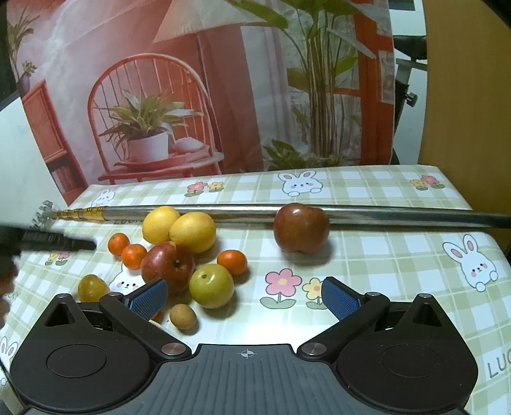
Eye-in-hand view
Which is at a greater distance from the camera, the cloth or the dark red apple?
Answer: The cloth.
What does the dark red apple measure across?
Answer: 6.6 cm.
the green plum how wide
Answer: 4.7 cm.
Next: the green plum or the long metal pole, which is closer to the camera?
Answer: The green plum.
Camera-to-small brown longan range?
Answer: 22.6 cm.
